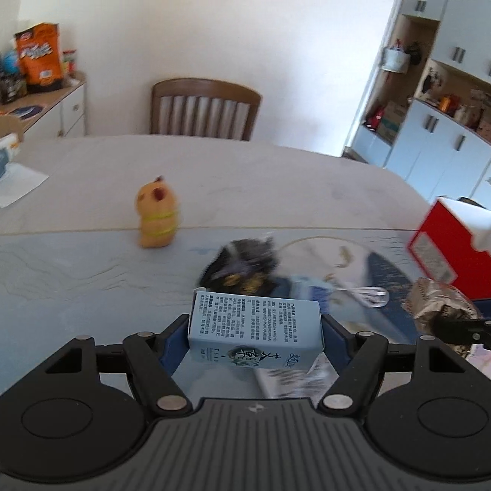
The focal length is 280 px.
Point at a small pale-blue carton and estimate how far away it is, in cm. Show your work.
Pixel: (256, 325)
Edge pixels: (188, 323), (322, 339)
Size in the image = √((322 - 188)² + (339 - 323)²) = 135 px
Actual size ≈ 6.3 cm
Distance = focal length × actual size / size in the image = 280 × 6.3 / 135 = 13.1 cm
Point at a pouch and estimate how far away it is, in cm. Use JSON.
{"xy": [441, 306], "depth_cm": 18.3}
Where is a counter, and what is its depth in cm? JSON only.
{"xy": [88, 264], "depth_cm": 26.9}
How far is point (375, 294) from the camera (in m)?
0.325
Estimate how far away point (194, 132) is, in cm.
113.5
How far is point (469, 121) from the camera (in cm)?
178.2
